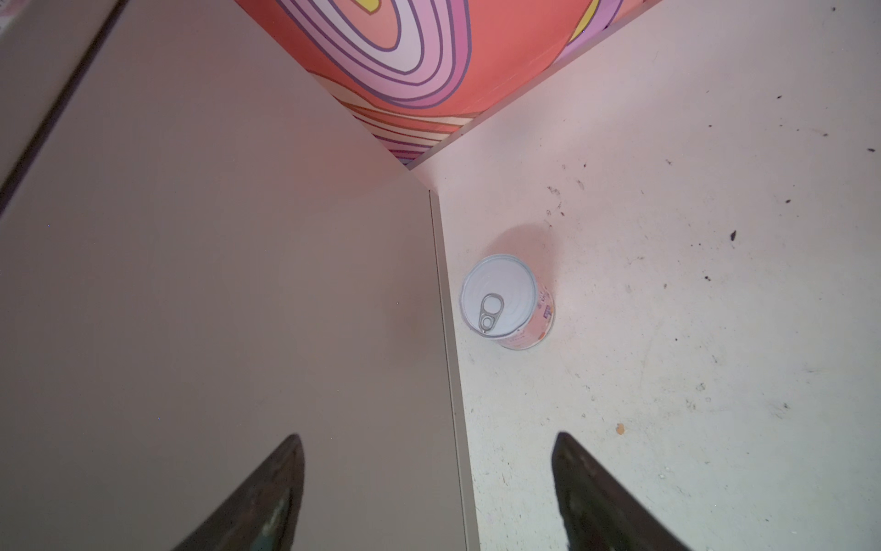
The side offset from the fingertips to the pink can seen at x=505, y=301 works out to 7.7 centimeters right.
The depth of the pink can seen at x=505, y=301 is 27.5 centimeters.
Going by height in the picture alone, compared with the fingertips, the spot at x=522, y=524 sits lower.
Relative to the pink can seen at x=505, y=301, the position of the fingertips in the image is lower.
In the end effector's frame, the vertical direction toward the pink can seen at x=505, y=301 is down.
